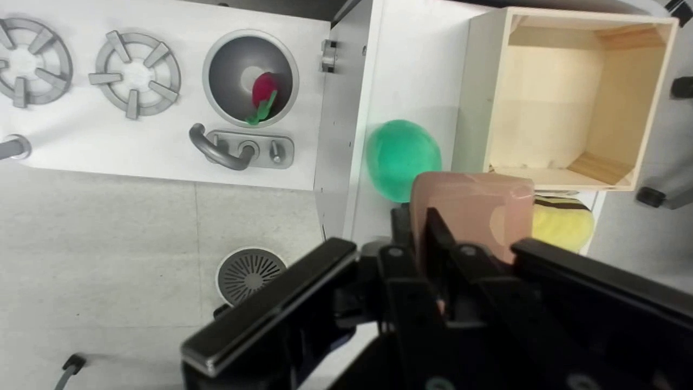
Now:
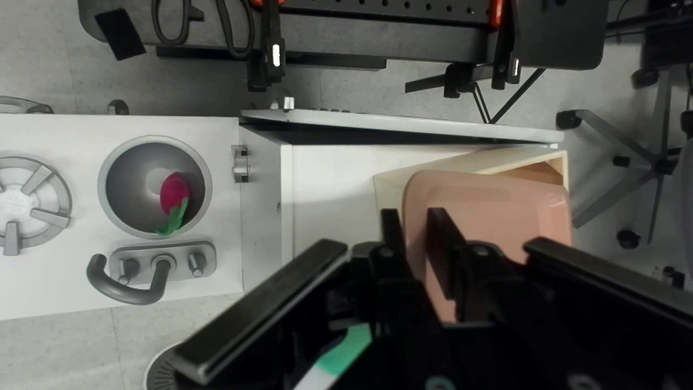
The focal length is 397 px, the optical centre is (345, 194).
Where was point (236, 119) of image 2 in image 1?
[328, 23]
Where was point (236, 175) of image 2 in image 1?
[323, 67]
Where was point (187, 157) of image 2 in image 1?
[280, 57]
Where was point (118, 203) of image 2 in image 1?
[217, 90]
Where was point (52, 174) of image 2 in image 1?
[168, 52]
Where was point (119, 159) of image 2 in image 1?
[223, 48]
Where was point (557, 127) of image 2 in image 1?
[670, 95]
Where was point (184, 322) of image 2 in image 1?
[255, 229]
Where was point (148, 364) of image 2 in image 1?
[221, 261]
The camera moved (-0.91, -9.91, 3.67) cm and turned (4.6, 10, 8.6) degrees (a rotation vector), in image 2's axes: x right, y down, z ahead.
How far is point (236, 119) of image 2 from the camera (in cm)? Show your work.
Match in image 1: (328, 23)
Lens distortion: small
Without the rotation = (328, 23) rotated by (-4.6, -10, -8.6) degrees = (236, 65)
Disparity in y = 65 − 119 = -54 px
Pixels from centre = 65 − 194 = -129 px
Depth = (focal length × move down − pixels from centre × move ahead) / disparity = (397 × (-9.91) − (-129) × 3.67) / (-54) = (-3934.27 − (-473.43)) / (-54) = -3460.84 / (-54) = 64.1 cm
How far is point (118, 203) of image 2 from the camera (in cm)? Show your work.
Match in image 1: (217, 90)
Lens distortion: small
Without the rotation = (217, 90) rotated by (-4.6, -10, -8.6) degrees = (125, 143)
Disparity in y = 143 − 203 = -60 px
Pixels from centre = 143 − 194 = -51 px
Depth = (focal length × move down − pixels from centre × move ahead) / disparity = (397 × (-9.91) − (-51) × 3.67) / (-60) = (-3934.27 − (-187.17)) / (-60) = -3747.1 / (-60) = 62.5 cm
